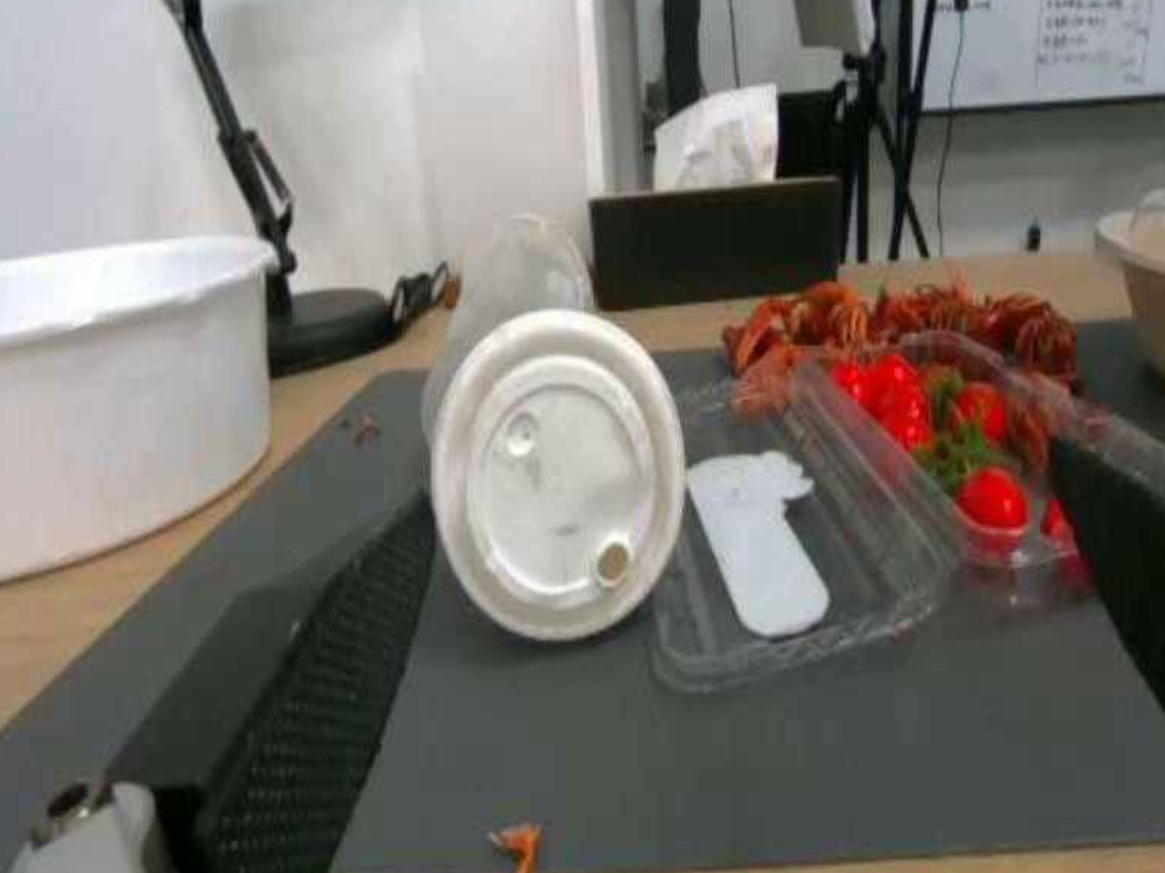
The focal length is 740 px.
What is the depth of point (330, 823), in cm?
8.5
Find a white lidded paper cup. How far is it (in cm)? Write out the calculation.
Position in the image: (560, 470)
Edges: (431, 480), (685, 468)
Size in pixels = sqrt((685 - 431)^2 + (480 - 468)^2) = 254 px
Physical size ≈ 9.0 cm
Depth = focal length * physical size / size in pixels = 740 * 9.0 / 254 = 26.2 cm
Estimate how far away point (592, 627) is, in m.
0.276
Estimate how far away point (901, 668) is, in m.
0.254
